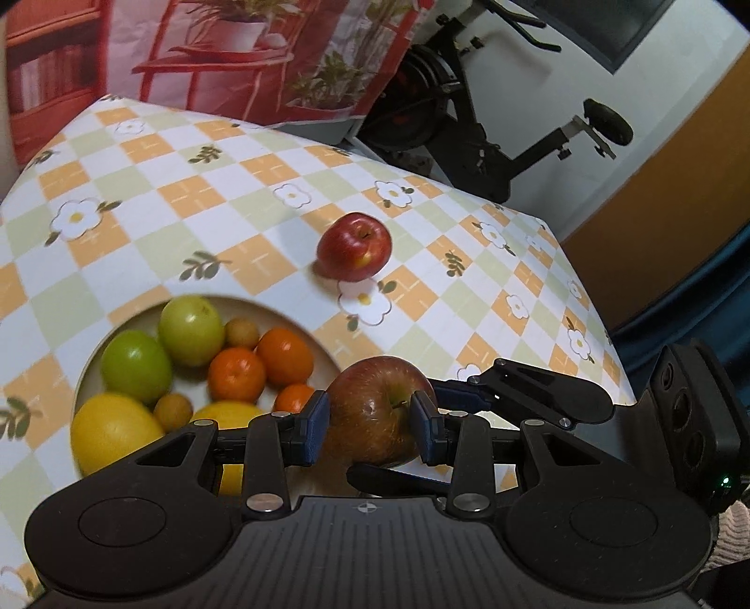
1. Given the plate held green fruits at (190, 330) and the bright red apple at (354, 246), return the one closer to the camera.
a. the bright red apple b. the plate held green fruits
b. the plate held green fruits
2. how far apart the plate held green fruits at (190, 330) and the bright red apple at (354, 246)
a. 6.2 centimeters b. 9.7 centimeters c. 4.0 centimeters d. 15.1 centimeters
d. 15.1 centimeters
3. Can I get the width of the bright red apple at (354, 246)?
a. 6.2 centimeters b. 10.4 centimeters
a. 6.2 centimeters
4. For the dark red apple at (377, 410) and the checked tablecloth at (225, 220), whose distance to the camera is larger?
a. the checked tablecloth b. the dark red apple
a. the checked tablecloth
